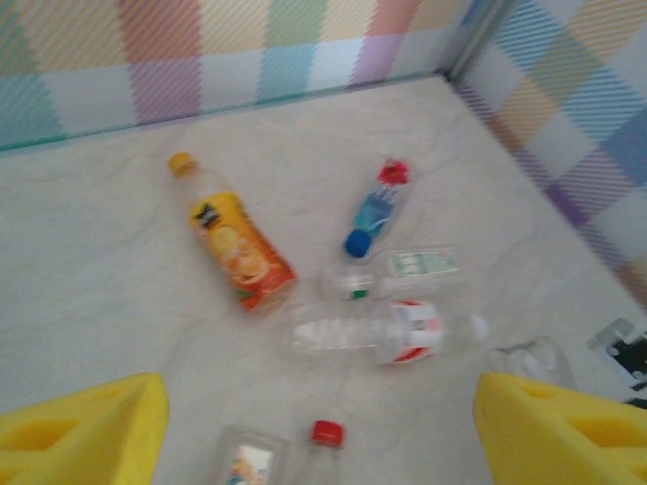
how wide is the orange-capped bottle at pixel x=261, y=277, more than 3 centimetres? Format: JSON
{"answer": true}
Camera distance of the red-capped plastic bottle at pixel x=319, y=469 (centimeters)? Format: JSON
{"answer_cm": 35.7}
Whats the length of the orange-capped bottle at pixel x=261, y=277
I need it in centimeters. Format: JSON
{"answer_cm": 20.6}
